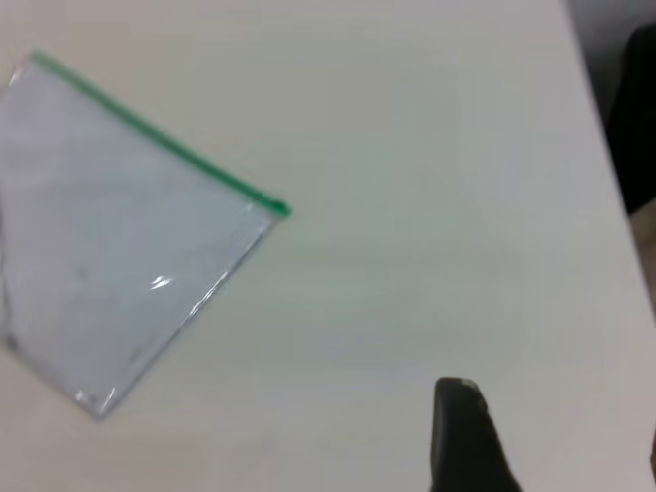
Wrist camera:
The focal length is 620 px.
<question>Let me know the depth of the spot at pixel x=176, y=228. Answer in m. Answer in a sentence.</question>
<answer>The spot at pixel x=176, y=228 sits about 0.547 m away.</answer>
<question>Let me know the depth of the spot at pixel x=424, y=118. Answer in m. Answer in a sentence.</question>
<answer>The spot at pixel x=424, y=118 sits about 0.611 m away.</answer>
<question>Let me know the depth of the spot at pixel x=388, y=347. Answer in m. Answer in a sentence.</question>
<answer>The spot at pixel x=388, y=347 sits about 0.499 m away.</answer>
